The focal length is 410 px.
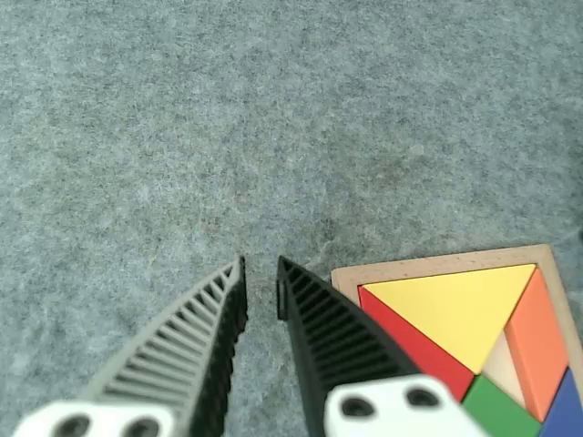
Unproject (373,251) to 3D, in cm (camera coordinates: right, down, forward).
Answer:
(4.4, 1.7, 22.0)

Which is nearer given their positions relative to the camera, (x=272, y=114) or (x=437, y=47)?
(x=272, y=114)

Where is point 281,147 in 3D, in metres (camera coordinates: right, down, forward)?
(-0.005, -0.040, 0.232)

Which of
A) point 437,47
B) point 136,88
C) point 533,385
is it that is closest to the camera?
point 533,385

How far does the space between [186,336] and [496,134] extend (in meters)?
0.23

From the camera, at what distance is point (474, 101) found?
260 millimetres

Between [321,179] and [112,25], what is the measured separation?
0.500 feet

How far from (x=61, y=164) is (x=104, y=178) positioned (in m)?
0.02

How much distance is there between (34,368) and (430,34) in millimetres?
292

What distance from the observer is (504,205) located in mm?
240

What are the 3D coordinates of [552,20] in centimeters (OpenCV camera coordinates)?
(18.7, -14.2, 29.2)

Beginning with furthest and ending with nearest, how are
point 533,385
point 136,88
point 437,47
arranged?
point 437,47 > point 136,88 > point 533,385

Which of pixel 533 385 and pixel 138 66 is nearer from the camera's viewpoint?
pixel 533 385

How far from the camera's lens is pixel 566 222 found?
0.793 ft

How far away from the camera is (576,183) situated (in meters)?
0.25

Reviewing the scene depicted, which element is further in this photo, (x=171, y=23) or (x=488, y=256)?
(x=171, y=23)

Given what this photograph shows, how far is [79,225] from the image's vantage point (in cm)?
20.4

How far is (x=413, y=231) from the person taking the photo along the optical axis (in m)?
0.23

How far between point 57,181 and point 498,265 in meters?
0.23

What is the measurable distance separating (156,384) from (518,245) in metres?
0.22

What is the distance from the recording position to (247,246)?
21.1 cm

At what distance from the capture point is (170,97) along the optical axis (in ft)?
0.76

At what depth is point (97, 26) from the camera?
240 mm
